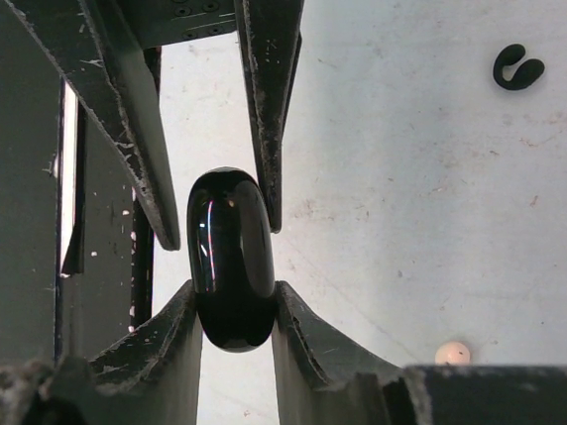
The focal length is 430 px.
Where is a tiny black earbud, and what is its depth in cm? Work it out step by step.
Position in the image: (530, 69)
Opposite edges: (499, 53), (530, 84)
Size in pixels = sqrt((530 - 499)^2 + (84 - 53)^2) = 44 px
Real size ≈ 2.6 cm
Distance from the camera = focal length * real size / size in pixels = 430 * 2.6 / 44 = 25.4 cm
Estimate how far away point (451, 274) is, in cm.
26.6
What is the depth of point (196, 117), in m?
0.297
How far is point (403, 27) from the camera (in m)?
0.270
